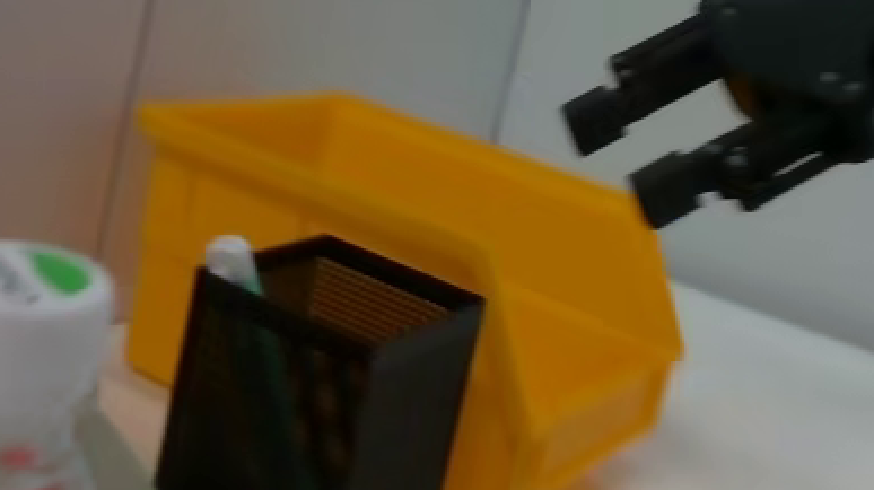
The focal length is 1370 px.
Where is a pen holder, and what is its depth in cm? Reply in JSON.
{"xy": [321, 385], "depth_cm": 41.8}
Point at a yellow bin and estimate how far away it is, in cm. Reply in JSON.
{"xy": [579, 351], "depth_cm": 61.8}
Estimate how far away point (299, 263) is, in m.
0.49
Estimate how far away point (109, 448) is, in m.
0.43
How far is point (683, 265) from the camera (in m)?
0.94
